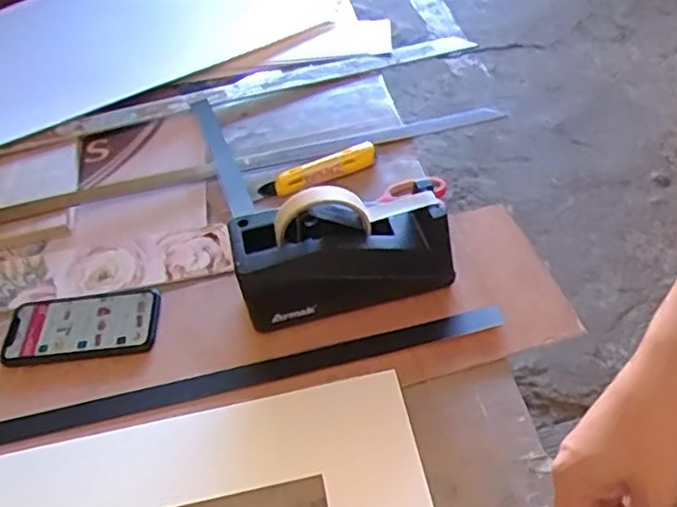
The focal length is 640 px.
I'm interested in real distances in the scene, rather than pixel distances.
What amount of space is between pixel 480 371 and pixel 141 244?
39.3 centimetres

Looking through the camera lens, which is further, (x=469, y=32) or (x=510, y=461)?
(x=469, y=32)

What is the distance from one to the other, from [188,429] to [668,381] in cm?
39.2

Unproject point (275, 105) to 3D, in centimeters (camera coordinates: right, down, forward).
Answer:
(-8.6, -20.3, 88.2)

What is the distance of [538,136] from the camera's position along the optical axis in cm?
198.7

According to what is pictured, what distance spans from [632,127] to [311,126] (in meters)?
1.484

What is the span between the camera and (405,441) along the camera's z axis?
21.28 inches

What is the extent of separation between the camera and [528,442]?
53.0 cm

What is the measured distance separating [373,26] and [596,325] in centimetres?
85.4

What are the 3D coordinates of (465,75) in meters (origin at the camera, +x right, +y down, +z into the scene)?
(0.438, -0.616, 2.226)

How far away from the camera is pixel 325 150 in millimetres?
798

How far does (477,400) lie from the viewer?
559 mm

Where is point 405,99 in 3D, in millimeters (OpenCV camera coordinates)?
(226, -523, 2179)

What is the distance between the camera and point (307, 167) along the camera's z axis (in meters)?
0.771

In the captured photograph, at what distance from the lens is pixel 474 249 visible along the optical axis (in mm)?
659

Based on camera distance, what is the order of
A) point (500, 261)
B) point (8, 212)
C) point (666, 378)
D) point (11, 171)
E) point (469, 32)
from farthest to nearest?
1. point (469, 32)
2. point (11, 171)
3. point (8, 212)
4. point (500, 261)
5. point (666, 378)

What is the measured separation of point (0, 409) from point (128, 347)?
0.126 meters

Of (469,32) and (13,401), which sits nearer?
(13,401)

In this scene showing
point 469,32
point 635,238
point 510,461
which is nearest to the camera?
point 510,461

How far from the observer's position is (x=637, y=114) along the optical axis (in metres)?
2.015

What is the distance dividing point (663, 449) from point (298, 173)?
52.0 cm

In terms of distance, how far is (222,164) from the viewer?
31.33 inches

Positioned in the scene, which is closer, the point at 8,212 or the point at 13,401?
the point at 13,401
